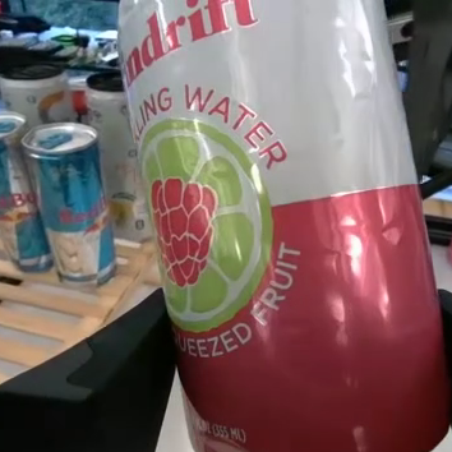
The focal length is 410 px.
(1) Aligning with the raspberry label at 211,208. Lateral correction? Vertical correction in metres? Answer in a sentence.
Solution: Translate 0.017 metres to the left and 0.034 metres up.
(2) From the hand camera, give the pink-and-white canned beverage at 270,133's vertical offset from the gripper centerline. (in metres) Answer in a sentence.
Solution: Moving 0.047 metres up aligns it.
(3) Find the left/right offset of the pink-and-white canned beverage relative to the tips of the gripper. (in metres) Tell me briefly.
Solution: From here, 0.007 metres to the left.
